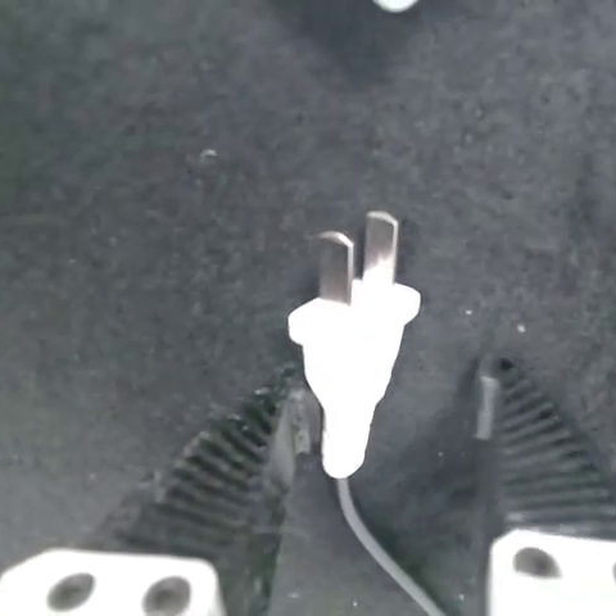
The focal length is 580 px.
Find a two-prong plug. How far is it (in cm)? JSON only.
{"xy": [349, 339], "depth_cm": 10.6}
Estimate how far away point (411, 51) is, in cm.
9.7
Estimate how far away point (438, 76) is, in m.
0.098
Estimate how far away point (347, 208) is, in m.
0.106
